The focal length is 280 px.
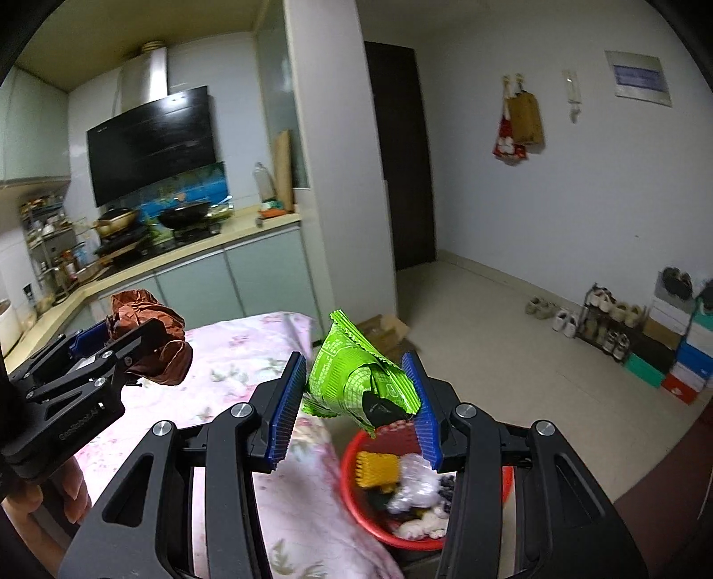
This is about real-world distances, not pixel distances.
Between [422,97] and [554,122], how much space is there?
1214mm

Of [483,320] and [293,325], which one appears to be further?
[483,320]

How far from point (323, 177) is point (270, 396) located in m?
1.009

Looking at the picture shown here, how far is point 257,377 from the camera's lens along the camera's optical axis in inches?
16.53

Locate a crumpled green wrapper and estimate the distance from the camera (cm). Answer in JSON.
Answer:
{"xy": [357, 379], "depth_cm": 9.4}

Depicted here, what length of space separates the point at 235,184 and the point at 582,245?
7.234ft

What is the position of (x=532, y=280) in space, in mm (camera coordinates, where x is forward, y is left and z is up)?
(1686, -1293, 84)

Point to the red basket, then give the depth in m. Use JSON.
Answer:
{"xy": [352, 486], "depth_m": 0.261}

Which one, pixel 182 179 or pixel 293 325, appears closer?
pixel 293 325

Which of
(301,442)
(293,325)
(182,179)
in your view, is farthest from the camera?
(182,179)

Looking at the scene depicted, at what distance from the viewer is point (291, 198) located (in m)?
1.220

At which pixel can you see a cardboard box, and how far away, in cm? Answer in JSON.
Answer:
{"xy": [383, 330], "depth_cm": 126.7}

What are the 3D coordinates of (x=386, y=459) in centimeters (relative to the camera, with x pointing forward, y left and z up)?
(32.0, -4.4, -22.5)

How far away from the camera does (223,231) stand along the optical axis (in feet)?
3.956

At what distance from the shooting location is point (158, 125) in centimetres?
105.4

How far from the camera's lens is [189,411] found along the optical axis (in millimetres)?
353

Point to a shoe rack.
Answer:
(611, 321)

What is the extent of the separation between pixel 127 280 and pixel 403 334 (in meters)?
1.337

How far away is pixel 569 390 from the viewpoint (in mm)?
942

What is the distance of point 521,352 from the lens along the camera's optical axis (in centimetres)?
125.6

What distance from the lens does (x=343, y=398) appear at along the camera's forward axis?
0.095m
